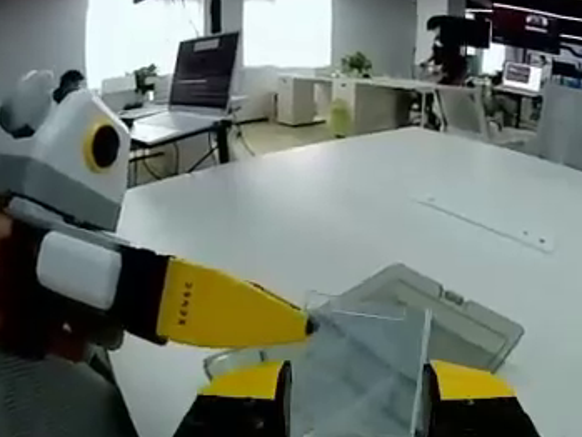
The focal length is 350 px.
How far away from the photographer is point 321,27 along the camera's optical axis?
4.973 metres

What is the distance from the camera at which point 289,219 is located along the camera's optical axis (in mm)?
605

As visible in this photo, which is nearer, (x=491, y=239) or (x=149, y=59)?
(x=491, y=239)

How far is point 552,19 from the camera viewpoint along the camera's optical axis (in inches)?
81.59

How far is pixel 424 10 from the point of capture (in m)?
5.314

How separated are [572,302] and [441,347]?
0.232 meters

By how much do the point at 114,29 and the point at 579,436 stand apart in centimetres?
468.1

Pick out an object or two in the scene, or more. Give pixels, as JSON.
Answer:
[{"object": "clear fixture", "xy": [444, 312]}, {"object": "clear divider", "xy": [361, 379]}]

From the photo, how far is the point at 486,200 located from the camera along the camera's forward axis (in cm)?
63.3

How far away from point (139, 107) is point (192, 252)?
2.370 m

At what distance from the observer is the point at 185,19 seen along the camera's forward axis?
12.416 feet

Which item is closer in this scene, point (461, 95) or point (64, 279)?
point (64, 279)

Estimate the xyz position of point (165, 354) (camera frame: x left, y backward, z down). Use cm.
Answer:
(13.3, -33.1, 13.9)

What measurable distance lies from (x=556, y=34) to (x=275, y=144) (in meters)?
3.220

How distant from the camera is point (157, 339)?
113 mm

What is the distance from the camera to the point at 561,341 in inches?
11.12

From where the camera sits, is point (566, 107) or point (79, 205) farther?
point (566, 107)

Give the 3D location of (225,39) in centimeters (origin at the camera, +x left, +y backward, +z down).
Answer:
(19.7, -88.5, -49.5)
